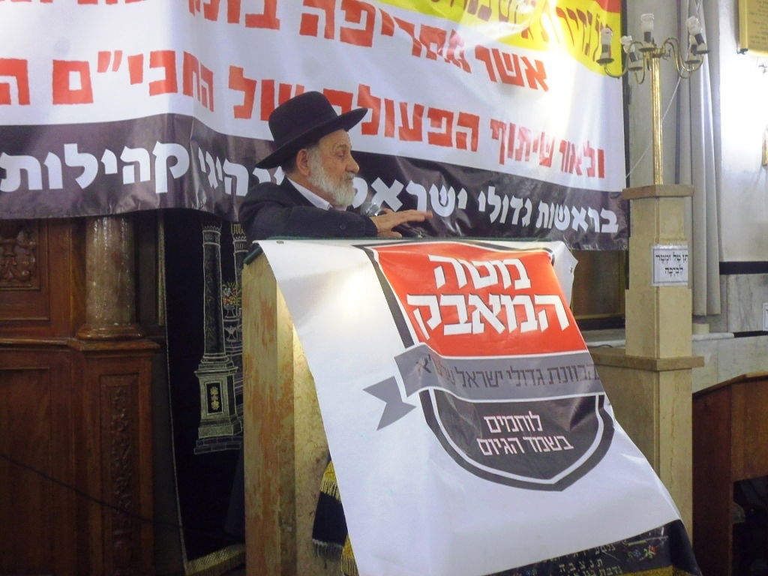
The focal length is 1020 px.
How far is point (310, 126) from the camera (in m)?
2.732
